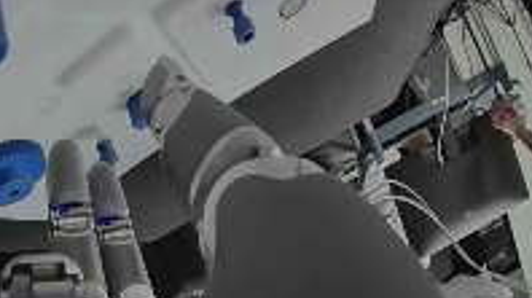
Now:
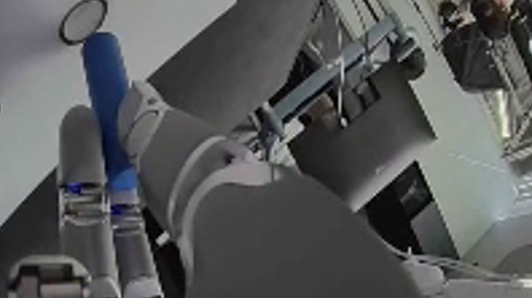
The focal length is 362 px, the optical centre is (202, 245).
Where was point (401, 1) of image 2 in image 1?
[512, 54]
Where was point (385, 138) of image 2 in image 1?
[479, 184]
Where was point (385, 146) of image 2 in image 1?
[478, 192]
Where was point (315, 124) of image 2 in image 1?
[413, 156]
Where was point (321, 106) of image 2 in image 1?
[420, 140]
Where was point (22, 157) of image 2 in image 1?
[218, 84]
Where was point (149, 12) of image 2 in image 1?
[321, 10]
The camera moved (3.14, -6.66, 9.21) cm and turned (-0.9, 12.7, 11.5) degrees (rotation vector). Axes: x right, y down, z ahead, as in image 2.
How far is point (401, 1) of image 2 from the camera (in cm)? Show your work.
Match in image 1: (512, 54)
Lens distortion: too large to triangulate
Depth ≈ 271.9 cm
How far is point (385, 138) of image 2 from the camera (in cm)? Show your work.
Match in image 1: (479, 184)
Lens distortion: too large to triangulate
Depth ≈ 127.9 cm
